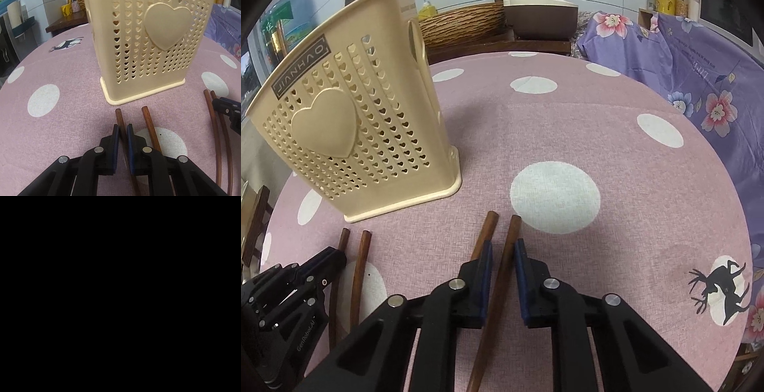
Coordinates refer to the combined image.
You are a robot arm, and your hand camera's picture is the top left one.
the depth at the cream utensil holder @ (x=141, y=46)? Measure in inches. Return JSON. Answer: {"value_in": 3.7}
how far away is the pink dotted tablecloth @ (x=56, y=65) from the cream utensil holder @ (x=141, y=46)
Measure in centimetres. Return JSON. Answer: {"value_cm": 20.4}
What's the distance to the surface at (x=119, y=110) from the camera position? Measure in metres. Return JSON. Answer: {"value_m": 0.143}
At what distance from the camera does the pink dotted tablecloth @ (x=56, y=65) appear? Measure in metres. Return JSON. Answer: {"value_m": 0.220}
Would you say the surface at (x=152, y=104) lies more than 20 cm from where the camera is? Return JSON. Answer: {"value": false}
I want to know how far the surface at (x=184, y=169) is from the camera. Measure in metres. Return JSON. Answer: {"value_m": 0.052}
